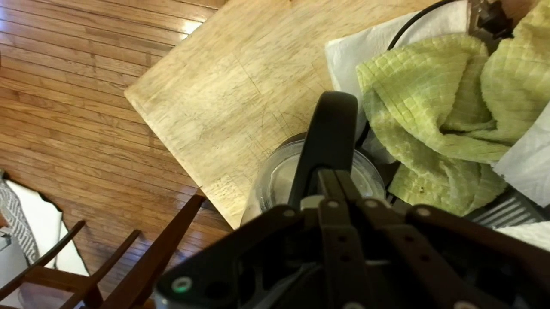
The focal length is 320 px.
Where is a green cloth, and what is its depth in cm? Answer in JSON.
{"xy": [455, 101], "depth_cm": 31.0}
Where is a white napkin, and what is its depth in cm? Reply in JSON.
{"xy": [522, 166], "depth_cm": 26.0}
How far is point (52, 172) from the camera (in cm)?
182.9
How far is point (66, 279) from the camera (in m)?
1.530
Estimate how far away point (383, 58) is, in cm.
31.9
